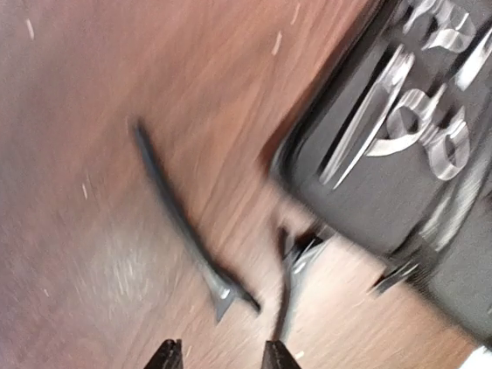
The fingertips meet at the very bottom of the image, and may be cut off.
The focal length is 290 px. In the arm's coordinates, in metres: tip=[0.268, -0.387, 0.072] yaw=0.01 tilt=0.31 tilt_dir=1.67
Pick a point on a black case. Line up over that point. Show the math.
Black case: at (388, 193)
Spot straight below the gripper: (226, 288)
Offset right in the picture ≈ 0.086 m
Offset up in the picture ≈ 0.051 m
Picture right, in the arm's axes = (cos(yaw), sin(yaw)) = (cos(0.01), sin(0.01)) = (1.000, 0.010)
Picture up, in the arm's axes = (-sin(yaw), cos(yaw)) = (-0.010, 1.000)
Move = offset right × picture right + offset up × picture up = 0.086 × (1.000, 0.010) + 0.051 × (-0.010, 1.000) = (0.085, 0.052) m
Goal = tip + move = (0.268, -0.387) + (0.085, 0.052) = (0.353, -0.335) m
Distance to move = √(0.085² + 0.052²) = 0.100 m
Lined up already (within 0.02 m)? 0.100 ≥ 0.02, so no
